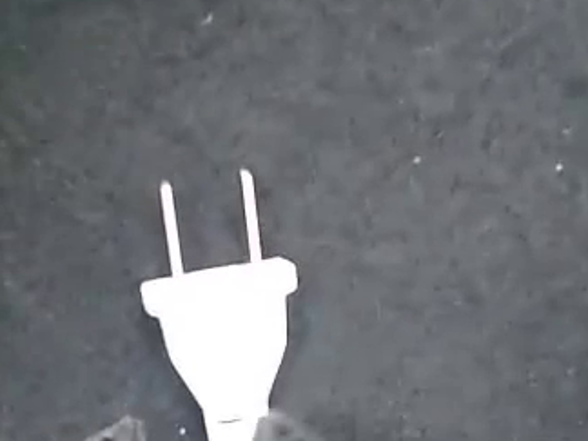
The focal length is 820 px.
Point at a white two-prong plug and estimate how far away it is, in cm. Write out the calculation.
Position in the image: (220, 323)
Edges: (159, 321), (286, 346)
Apparent size = sqrt((286 - 159)**2 + (346 - 321)**2) = 129 px
Physical size ~ 2.1 cm
Depth = focal length * physical size / apparent size = 820 * 2.1 / 129 = 13.3 cm
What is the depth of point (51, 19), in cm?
13.1
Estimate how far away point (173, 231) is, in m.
0.135
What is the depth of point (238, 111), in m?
0.135
